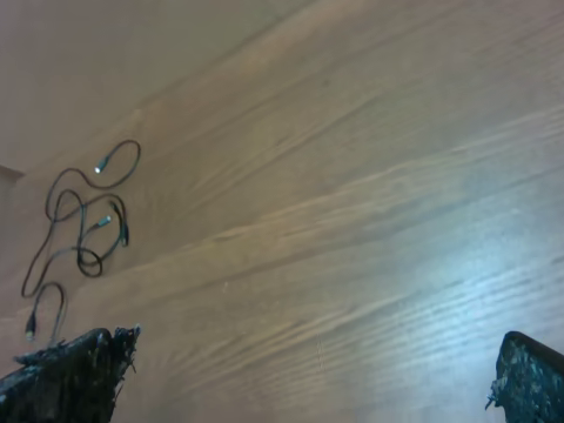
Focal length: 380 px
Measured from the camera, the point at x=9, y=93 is 81.9 cm away.
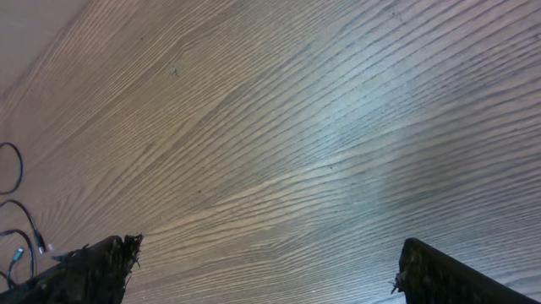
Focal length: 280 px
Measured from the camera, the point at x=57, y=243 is 52.5 cm away.
